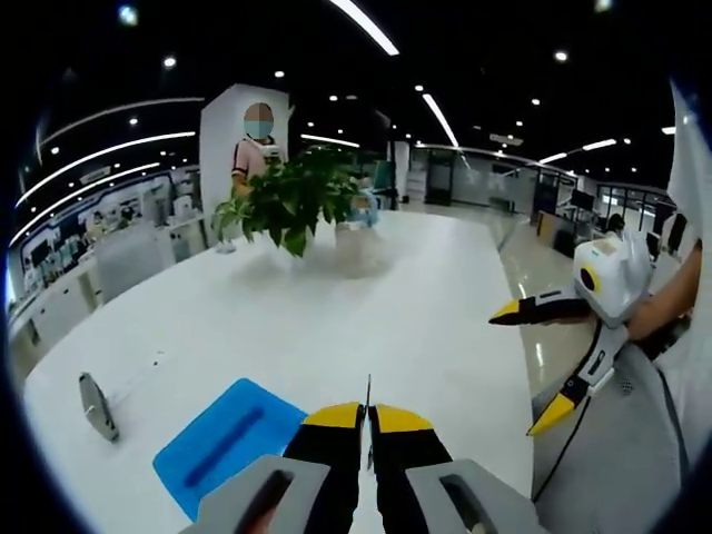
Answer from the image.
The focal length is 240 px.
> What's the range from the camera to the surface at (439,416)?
0.255 meters
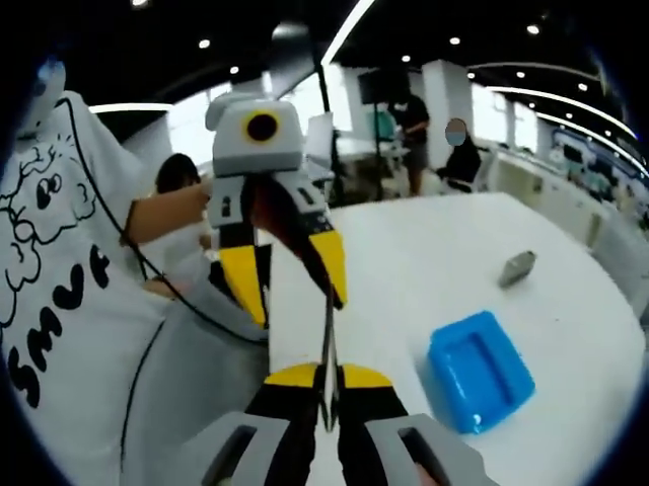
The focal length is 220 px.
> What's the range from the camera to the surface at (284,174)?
0.172 meters
